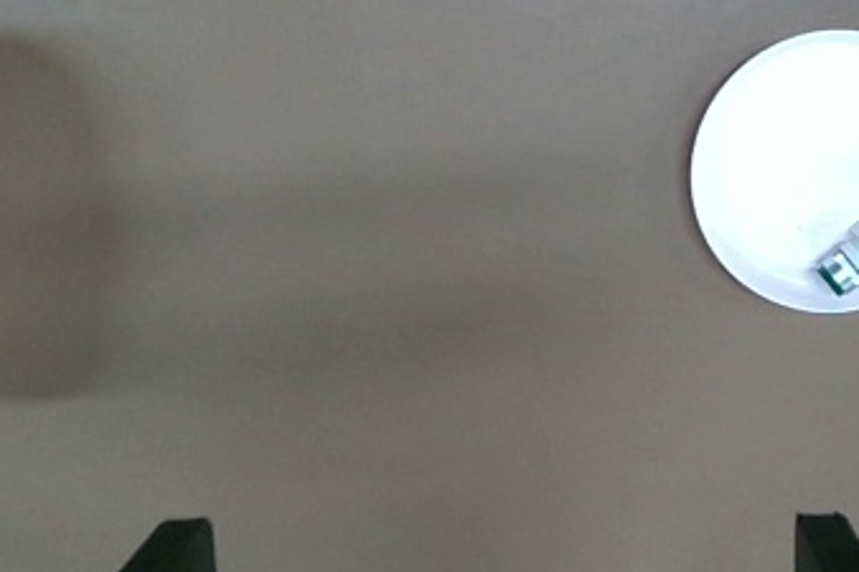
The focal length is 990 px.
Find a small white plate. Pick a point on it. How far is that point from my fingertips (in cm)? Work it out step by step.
Where the fingertips would meet: at (505, 534), depth ≈ 16.4 cm
Small white plate: at (837, 123), depth ≈ 63.9 cm
Forward = object depth - fingertip depth = 63.9 - 16.4 = 47.5 cm
Right of the fingertips ≈ 18.4 cm
Down from the fingertips ≈ -9.4 cm
Distance = sqrt(forward^2 + right^2 + down^2) = sqrt(47.5^2 + 18.4^2 + (-9.4)^2) = 51.8 cm
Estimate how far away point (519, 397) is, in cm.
67.7
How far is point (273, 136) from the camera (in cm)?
65.3
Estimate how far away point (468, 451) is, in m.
0.684
